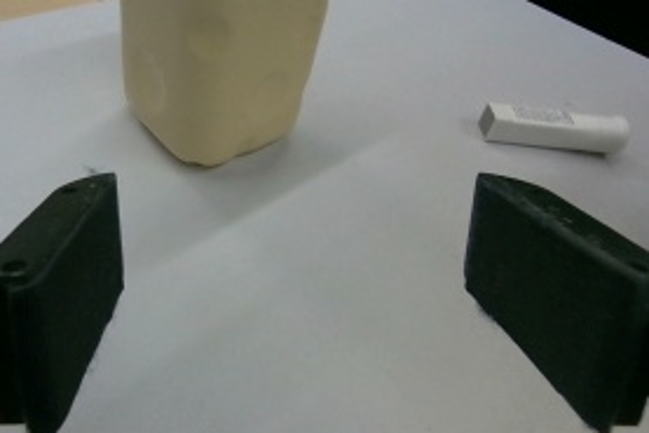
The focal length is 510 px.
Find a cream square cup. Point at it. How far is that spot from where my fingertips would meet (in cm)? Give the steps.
Where the fingertips would meet: at (295, 202), depth ≈ 11.4 cm
Cream square cup: at (221, 26), depth ≈ 21.1 cm
Ahead = object depth - fingertip depth = 21.1 - 11.4 = 9.7 cm
Right of the fingertips ≈ -2.3 cm
Down from the fingertips ≈ -6.7 cm
Distance = √(ahead² + right² + down²) = √(9.7² + (-2.3)² + (-6.7)²) = 12.0 cm
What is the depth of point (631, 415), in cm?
6.9
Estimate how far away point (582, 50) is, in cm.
46.2
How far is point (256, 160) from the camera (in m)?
0.291
